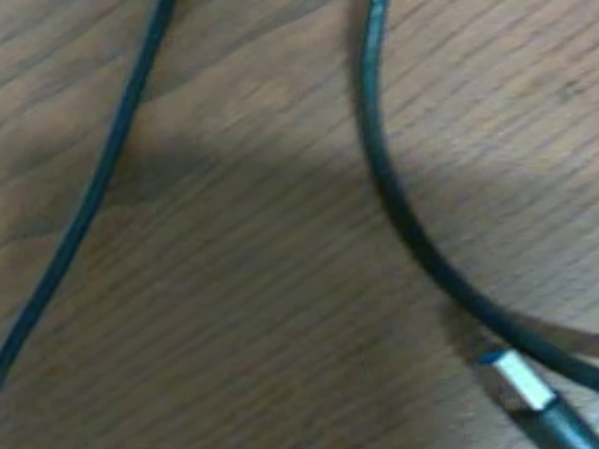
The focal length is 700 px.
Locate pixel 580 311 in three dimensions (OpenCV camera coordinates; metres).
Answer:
(0.058, 0.018, 0.150)

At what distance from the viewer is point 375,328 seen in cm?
15.5

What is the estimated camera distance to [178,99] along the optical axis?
170 mm

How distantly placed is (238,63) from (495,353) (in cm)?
8.8

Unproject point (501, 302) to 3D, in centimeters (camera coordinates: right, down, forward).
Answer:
(4.3, 1.7, 15.2)

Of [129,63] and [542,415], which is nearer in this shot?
[542,415]

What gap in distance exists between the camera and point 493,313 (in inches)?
5.95

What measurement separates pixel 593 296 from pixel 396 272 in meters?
0.040

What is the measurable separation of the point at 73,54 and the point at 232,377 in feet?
0.297

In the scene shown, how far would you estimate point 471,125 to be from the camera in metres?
0.160

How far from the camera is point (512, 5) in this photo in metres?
0.163

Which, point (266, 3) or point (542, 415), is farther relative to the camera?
point (266, 3)

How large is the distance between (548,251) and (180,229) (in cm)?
8.2

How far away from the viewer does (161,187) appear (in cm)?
16.7

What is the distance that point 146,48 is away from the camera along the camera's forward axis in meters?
0.171

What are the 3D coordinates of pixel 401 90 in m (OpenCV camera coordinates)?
(0.022, -0.030, 0.163)

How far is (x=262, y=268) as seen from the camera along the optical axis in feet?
0.526

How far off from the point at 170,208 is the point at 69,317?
0.120ft

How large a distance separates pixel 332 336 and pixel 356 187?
3.4 centimetres

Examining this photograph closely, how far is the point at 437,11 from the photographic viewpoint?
165 millimetres
